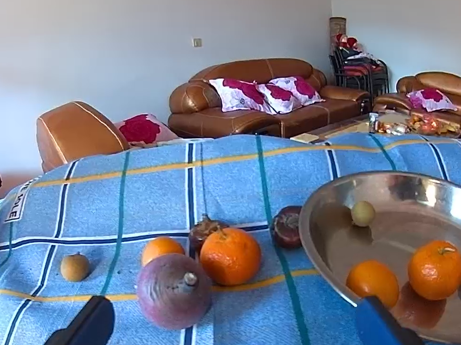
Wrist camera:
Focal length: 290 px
Carrying the steel bowl at (417, 209) to the purple fruit at (174, 288) means a horizontal move to the left in the frame.
the steel bowl at (417, 209) is the destination; in depth from the camera, the purple fruit at (174, 288) goes farther
The vertical direction in the picture that takes the purple fruit at (174, 288) to the steel bowl at (417, 209) is up.
